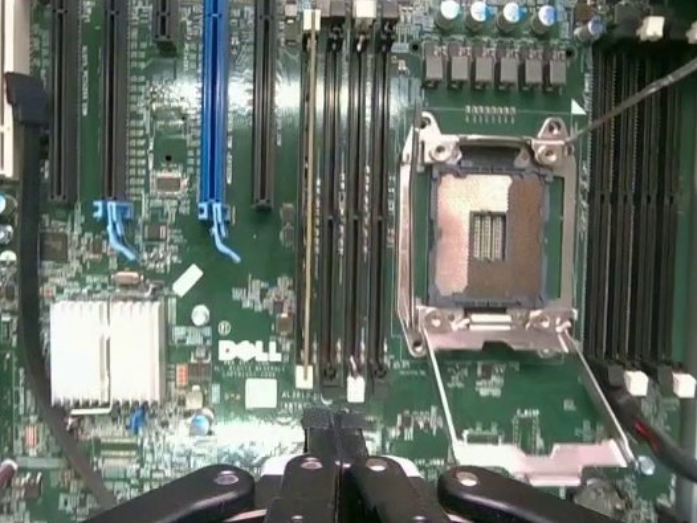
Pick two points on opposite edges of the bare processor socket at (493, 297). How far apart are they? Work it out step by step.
Real size ≈ 7.6 cm
Edge pixels: (399, 316), (571, 283)
Size in the image = √((571 − 399)² + (316 − 283)²) = 175 px
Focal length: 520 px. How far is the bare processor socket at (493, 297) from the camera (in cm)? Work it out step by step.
Depth = focal length × real size / size in the image = 520 × 7.6 / 175 = 22.6 cm
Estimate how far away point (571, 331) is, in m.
0.223
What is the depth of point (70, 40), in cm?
21.1
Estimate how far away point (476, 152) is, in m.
0.220
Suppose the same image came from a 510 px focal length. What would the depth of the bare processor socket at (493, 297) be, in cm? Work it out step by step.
Depth = focal length × real size / size in the image = 510 × 7.6 / 175 = 22.1 cm
